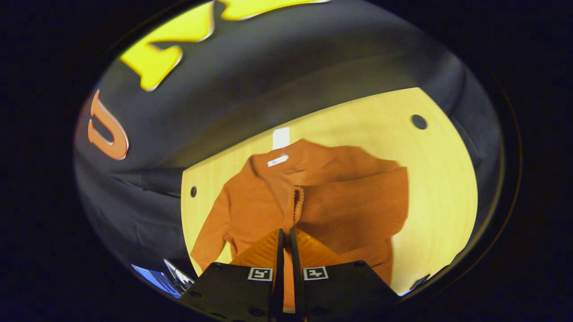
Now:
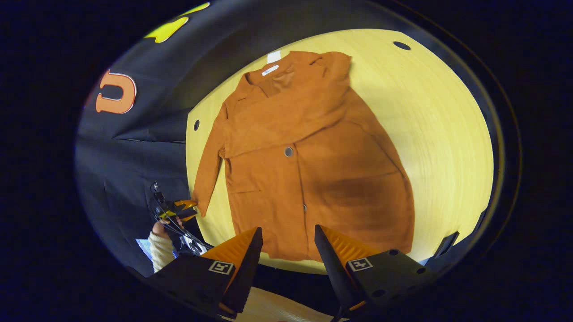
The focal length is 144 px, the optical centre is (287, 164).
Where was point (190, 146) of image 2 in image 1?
[187, 211]
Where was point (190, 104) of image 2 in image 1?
[186, 164]
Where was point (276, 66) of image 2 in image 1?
[285, 157]
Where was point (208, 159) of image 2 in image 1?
[210, 233]
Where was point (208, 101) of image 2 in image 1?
[206, 169]
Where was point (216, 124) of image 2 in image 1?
[218, 205]
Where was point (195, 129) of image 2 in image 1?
[192, 195]
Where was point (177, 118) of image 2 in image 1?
[170, 172]
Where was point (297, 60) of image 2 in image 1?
[308, 155]
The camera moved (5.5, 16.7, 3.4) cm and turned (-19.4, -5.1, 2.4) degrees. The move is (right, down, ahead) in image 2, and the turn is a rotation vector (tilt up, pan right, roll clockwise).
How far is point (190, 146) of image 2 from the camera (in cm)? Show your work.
In image 1: (187, 211)
Lens distortion: too large to triangulate
Estimated depth ≈ 57.9 cm
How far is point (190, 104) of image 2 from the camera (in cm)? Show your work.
In image 1: (186, 164)
Lens distortion: too large to triangulate
Estimated depth ≈ 53.1 cm
